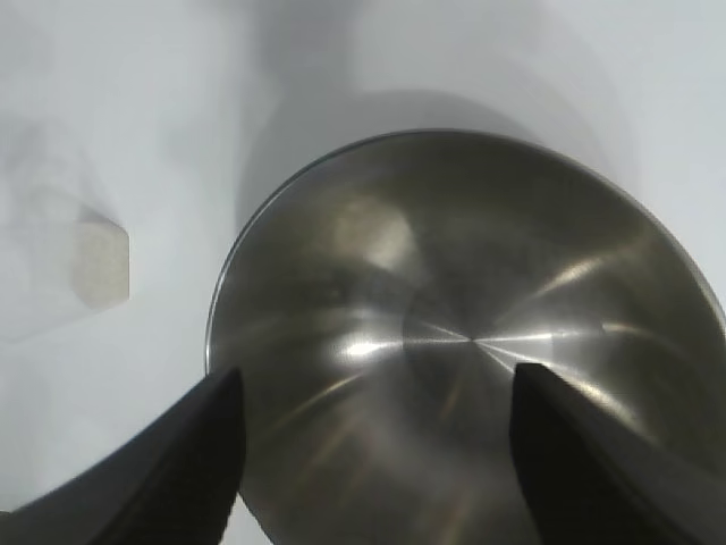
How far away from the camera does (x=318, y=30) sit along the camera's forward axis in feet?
1.041

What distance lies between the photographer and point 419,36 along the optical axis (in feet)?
1.003

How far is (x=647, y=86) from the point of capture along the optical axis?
27.4cm

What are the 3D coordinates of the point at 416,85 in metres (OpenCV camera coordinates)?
(0.026, -0.092, 0.307)

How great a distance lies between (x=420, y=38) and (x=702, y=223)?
165 millimetres

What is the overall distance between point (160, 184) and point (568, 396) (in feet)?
0.923

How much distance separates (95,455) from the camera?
0.325m

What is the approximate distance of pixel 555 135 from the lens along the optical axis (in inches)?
11.34

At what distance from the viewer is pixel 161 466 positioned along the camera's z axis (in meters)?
0.081

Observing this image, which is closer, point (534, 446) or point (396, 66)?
point (534, 446)

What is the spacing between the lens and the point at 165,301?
316mm

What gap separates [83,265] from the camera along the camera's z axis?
29.9cm

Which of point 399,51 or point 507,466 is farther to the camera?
point 399,51

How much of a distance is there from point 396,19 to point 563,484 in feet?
0.883

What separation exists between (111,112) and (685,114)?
30.2 centimetres

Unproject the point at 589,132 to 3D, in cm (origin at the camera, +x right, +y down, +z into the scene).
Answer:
(10.8, -6.2, 28.3)

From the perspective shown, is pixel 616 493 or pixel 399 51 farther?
pixel 399 51

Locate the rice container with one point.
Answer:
[455,329]
